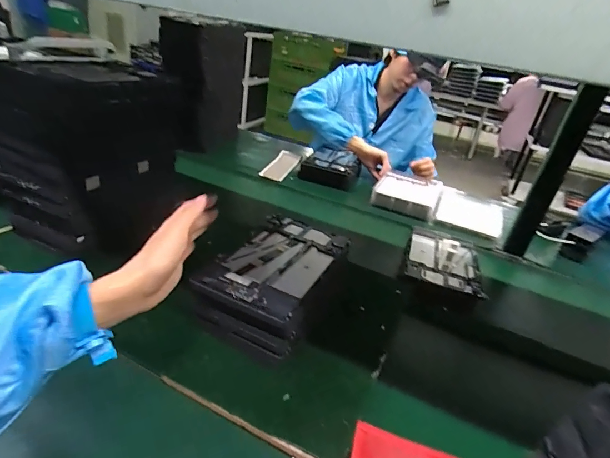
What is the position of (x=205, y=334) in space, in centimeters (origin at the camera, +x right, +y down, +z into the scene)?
(-13.5, 14.4, 51.1)

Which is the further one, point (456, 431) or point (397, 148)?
point (397, 148)

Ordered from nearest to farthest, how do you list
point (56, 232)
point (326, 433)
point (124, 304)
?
1. point (124, 304)
2. point (326, 433)
3. point (56, 232)

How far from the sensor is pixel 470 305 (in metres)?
0.697

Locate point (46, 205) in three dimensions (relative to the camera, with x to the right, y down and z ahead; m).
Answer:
(-0.422, -0.039, 0.612)

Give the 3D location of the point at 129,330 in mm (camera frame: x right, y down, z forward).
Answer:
(-237, 137, 508)

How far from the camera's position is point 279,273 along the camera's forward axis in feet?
1.791

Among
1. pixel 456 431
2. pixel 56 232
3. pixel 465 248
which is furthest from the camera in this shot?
pixel 465 248

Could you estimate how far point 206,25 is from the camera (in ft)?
4.018

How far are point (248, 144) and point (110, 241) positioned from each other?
85.4cm

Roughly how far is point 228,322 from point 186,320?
0.057 metres

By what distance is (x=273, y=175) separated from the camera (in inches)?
51.14

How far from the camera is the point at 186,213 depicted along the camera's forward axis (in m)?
0.377

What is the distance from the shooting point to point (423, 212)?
1.032 metres

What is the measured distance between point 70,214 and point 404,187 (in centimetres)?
85.7

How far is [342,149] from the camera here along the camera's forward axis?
1.297 m

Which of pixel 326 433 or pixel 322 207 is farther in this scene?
pixel 322 207

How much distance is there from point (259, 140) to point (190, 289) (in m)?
1.064

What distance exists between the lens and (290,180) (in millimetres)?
1170

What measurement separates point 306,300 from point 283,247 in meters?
0.143

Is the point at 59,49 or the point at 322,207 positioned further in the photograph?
the point at 59,49

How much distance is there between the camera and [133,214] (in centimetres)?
63.8

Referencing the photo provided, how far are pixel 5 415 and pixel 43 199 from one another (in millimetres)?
415
